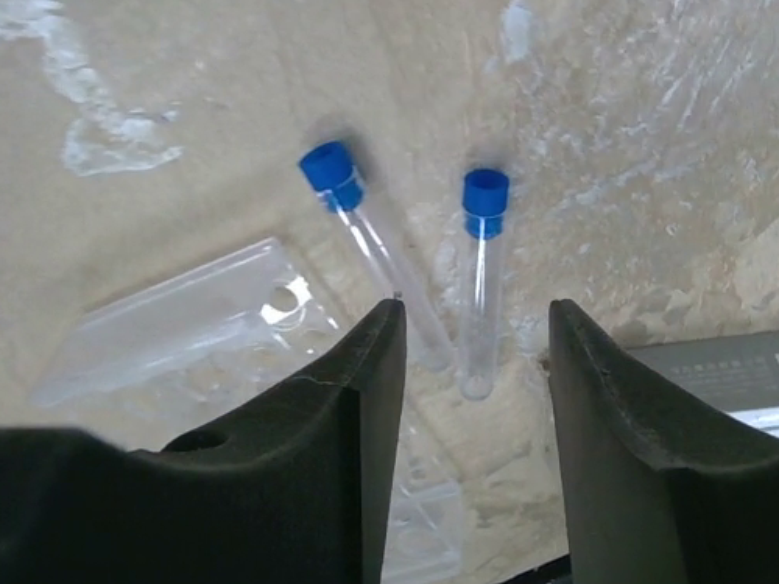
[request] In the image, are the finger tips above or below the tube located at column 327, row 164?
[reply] Below.
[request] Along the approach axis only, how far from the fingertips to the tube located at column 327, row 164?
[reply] 1.8 inches.
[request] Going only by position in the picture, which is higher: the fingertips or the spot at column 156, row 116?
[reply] The spot at column 156, row 116.
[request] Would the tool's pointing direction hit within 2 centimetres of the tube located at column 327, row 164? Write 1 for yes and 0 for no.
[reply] 0
